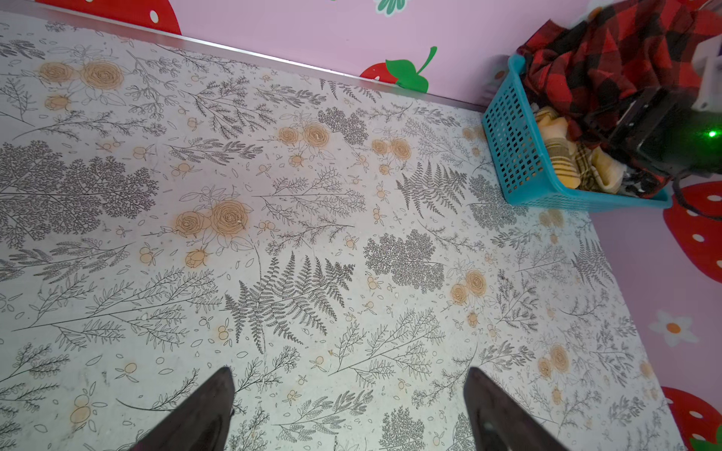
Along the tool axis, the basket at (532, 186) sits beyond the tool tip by 12.9 in.
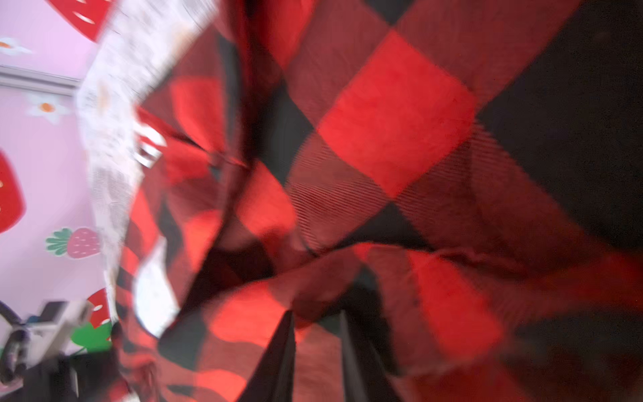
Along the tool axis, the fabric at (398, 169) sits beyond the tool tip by 0.7 in.
